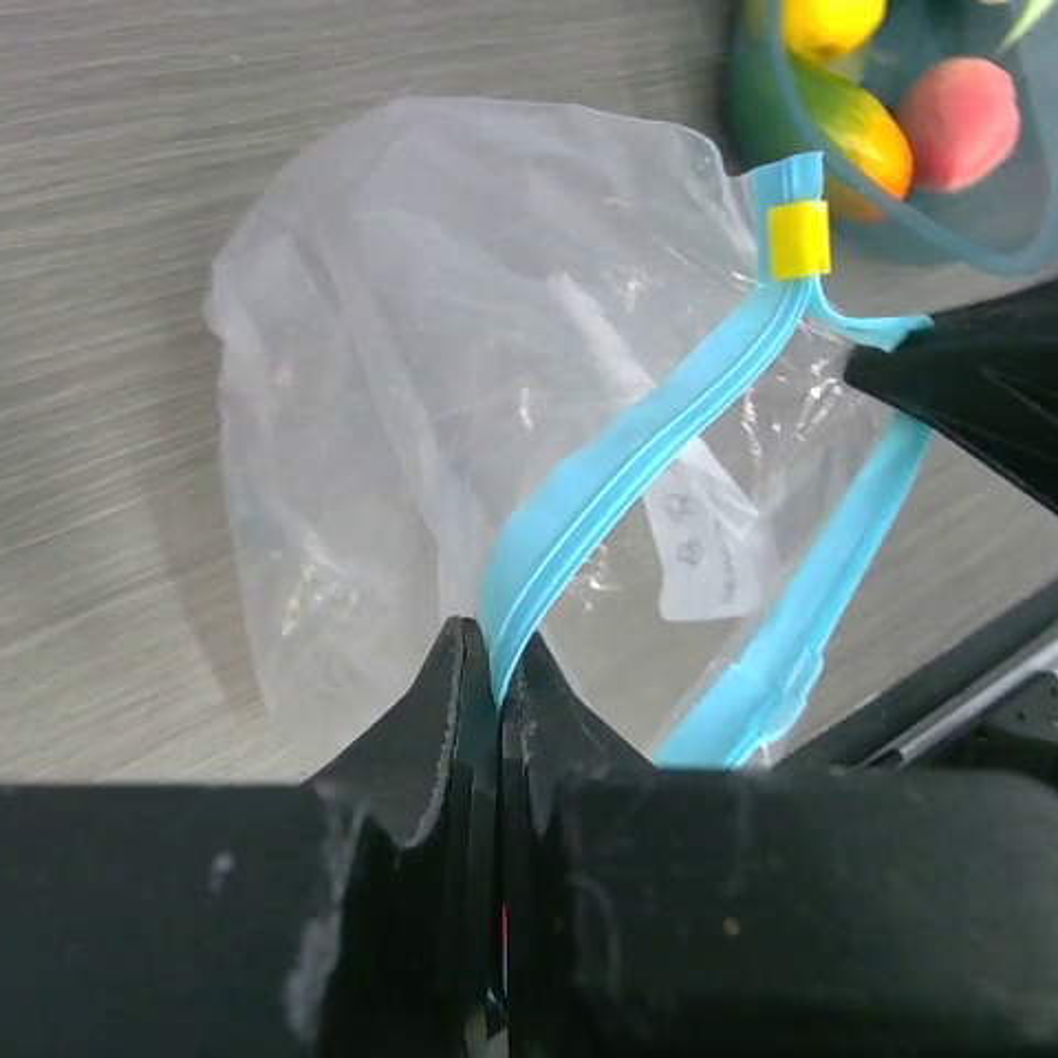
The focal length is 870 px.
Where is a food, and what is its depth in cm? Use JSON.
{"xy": [959, 115], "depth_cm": 51.2}
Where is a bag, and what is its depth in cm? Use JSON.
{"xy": [490, 309], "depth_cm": 35.3}
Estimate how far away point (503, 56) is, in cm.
44.6
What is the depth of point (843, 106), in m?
0.467
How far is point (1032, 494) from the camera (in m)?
0.239
